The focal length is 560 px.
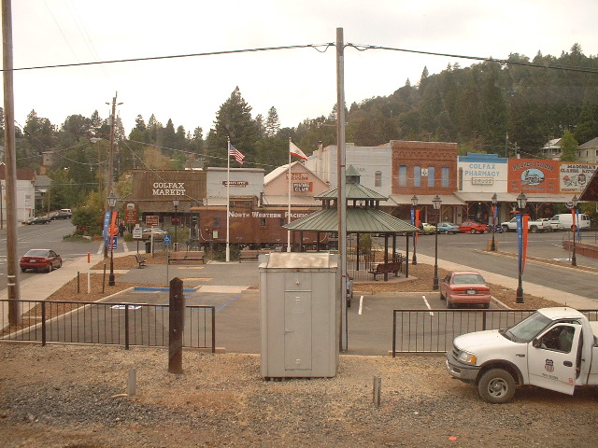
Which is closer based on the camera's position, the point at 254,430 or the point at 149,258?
the point at 254,430

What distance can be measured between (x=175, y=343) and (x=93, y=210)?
54705 millimetres

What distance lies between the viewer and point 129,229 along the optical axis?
6175 cm

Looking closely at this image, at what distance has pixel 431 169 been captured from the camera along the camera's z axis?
2618 inches

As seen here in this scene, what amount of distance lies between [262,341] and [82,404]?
3255mm

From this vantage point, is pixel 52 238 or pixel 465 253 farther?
pixel 52 238

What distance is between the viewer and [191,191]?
213 feet

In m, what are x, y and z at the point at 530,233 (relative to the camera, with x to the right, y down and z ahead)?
(25.92, 1.10, 63.25)

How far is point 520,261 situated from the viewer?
74.2 ft

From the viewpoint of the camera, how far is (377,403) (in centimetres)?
914

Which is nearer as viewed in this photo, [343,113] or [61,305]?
[343,113]

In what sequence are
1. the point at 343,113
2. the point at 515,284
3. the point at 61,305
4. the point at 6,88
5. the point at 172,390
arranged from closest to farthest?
the point at 172,390 < the point at 343,113 < the point at 6,88 < the point at 61,305 < the point at 515,284

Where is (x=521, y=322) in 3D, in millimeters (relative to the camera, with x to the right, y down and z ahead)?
(4140, 1831, 10484)

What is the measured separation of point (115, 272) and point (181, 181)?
3284 centimetres

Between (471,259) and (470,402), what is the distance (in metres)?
31.4

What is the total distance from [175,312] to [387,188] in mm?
56002

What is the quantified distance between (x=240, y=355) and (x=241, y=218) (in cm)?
3081

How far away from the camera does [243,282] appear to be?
28594mm

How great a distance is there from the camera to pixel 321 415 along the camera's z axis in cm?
884

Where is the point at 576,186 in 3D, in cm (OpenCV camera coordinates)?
(3528, -480, 7162)

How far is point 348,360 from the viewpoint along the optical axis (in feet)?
40.0

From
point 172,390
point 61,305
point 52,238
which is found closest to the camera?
point 172,390

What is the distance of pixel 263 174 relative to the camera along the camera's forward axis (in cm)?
6122
